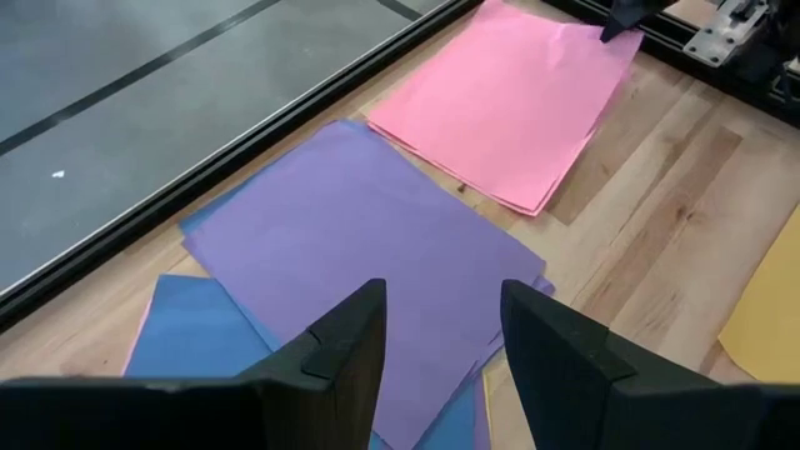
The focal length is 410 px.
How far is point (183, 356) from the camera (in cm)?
36.6
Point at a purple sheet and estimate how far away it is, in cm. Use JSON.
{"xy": [343, 220], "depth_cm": 43.8}
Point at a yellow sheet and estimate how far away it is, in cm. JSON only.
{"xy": [759, 336], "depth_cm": 37.8}
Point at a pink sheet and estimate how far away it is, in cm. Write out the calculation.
Location: (495, 110)
Endpoints: (446, 46), (593, 131)
Size in pixels = sqrt((593 - 446)^2 + (131 - 46)^2) = 170 px
Real size ≈ 23.6 cm
Distance from the camera = focal length * real size / size in pixels = 410 * 23.6 / 170 = 56.9 cm
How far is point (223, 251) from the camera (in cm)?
41.8
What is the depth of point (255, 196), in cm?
45.2
